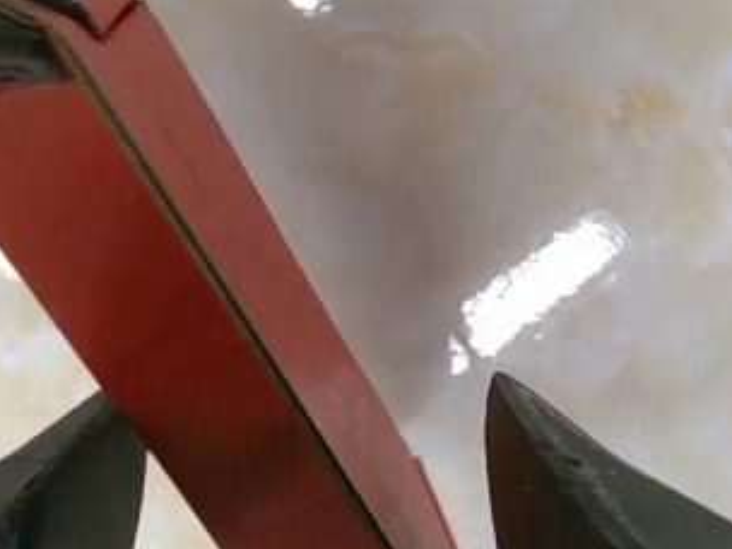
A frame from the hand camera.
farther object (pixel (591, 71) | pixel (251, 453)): pixel (591, 71)
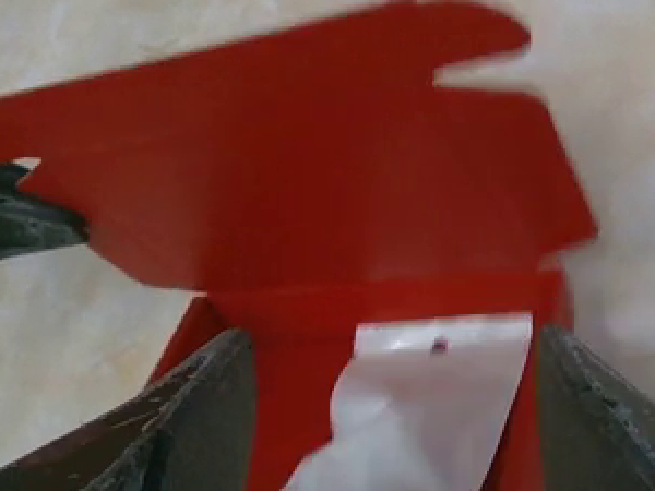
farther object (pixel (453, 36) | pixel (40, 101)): pixel (40, 101)
